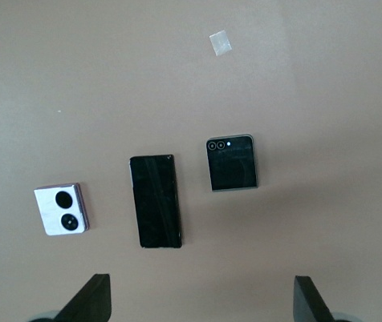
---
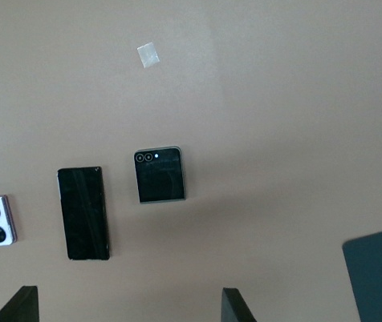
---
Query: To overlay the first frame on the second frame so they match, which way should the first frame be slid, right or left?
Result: left
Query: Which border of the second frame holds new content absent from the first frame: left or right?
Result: right
